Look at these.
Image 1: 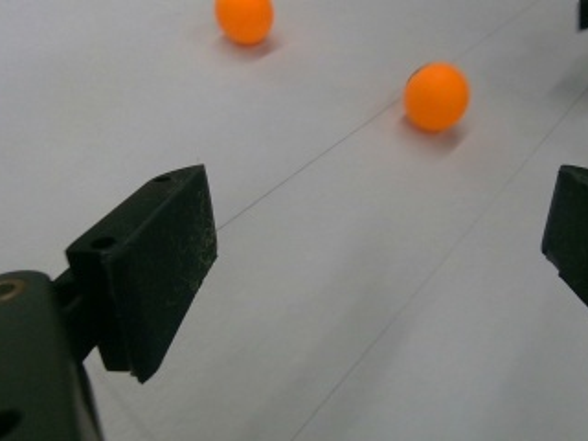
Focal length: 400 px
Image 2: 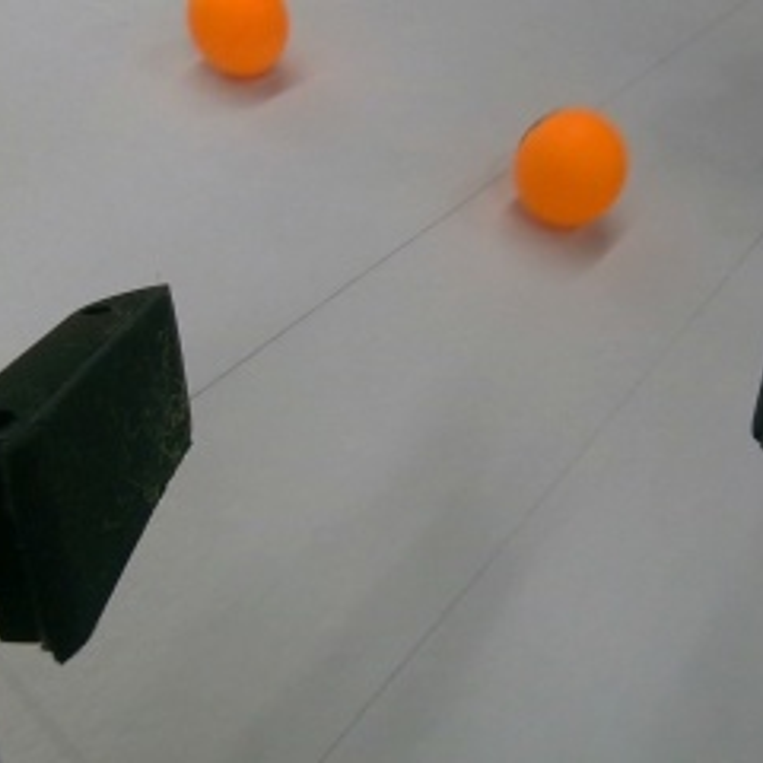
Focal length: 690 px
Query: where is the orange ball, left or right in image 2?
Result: Right.
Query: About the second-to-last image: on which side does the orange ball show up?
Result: Right.
